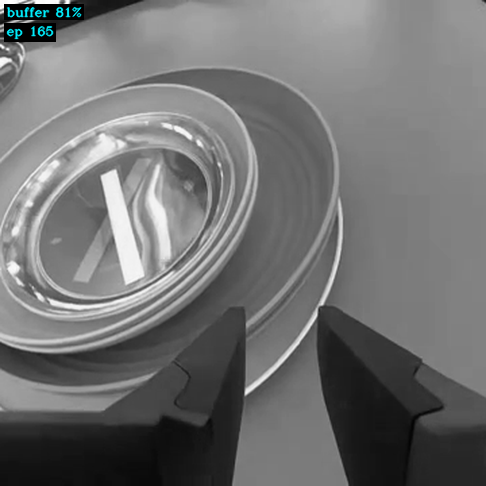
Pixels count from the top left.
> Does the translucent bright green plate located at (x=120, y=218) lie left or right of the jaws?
Left
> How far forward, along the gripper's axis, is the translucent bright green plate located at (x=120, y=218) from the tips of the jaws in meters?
0.176 meters
